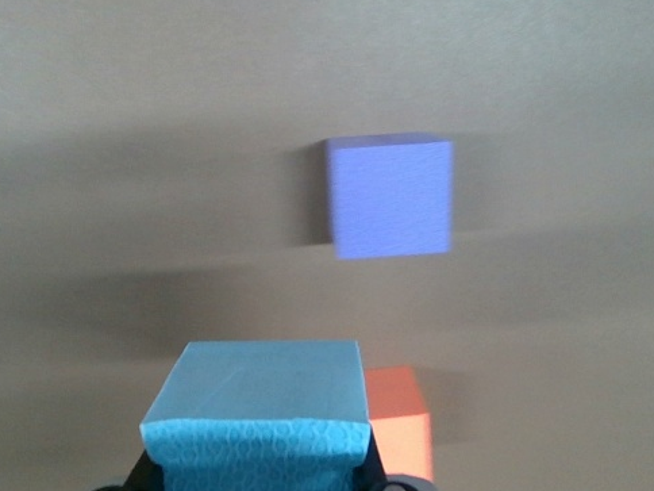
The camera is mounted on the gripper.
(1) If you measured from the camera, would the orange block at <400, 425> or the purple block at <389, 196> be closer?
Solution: The purple block
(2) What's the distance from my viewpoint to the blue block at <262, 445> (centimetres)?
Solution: About 12.3 cm
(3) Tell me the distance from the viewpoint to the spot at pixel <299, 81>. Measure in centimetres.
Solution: About 31.1 cm
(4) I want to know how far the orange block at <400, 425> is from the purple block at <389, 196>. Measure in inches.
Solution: About 5.8 in
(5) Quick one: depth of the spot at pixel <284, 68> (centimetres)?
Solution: About 30.8 cm
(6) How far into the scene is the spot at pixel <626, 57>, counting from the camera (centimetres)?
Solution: About 31.9 cm
